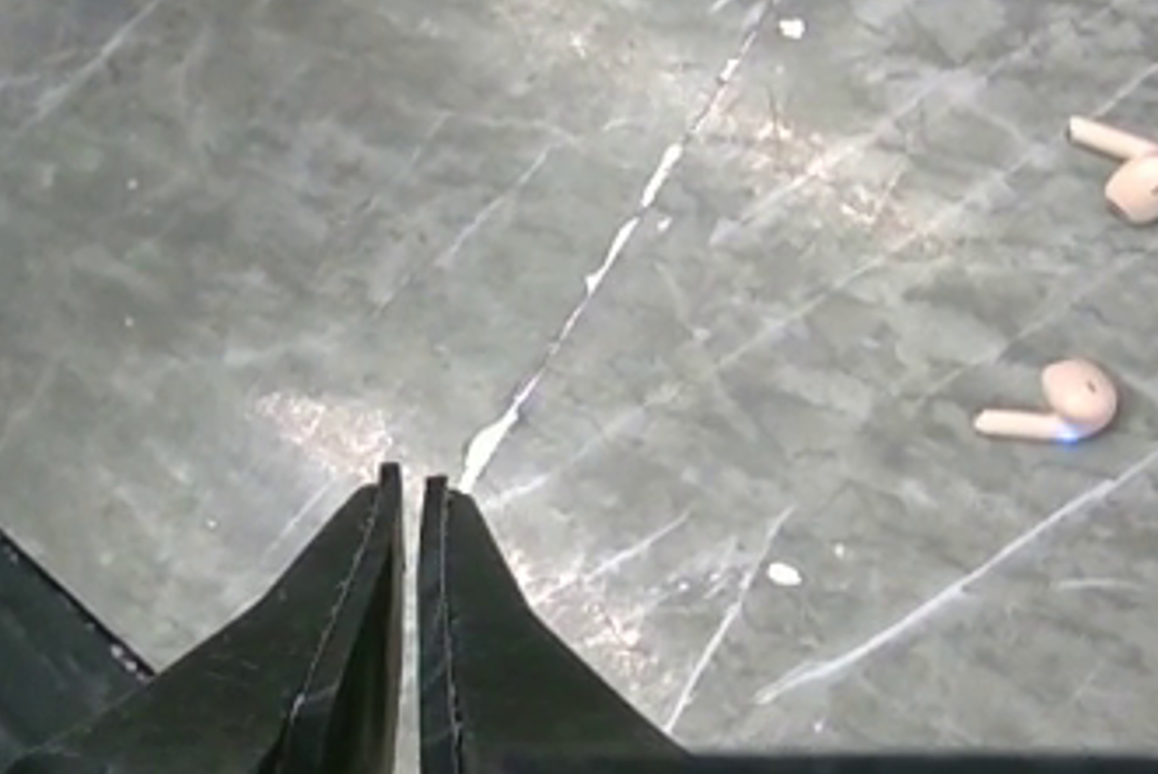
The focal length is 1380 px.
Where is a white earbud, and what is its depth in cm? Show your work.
Location: (1082, 397)
Endpoints: (1013, 440), (1106, 378)
Size in pixels = sqrt((1106 - 1013)^2 + (440 - 378)^2) = 112 px
Physical size ≈ 2.6 cm
Depth = focal length * physical size / size in pixels = 1380 * 2.6 / 112 = 32.0 cm
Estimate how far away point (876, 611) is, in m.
0.339
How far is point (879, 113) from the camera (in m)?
0.353
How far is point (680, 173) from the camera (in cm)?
37.1
